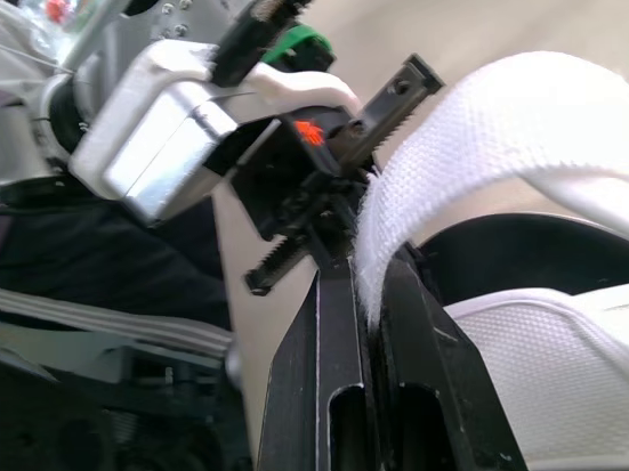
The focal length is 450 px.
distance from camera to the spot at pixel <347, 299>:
2.9 inches
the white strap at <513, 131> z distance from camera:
2.3 inches
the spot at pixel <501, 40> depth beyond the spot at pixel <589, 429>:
4.4 inches
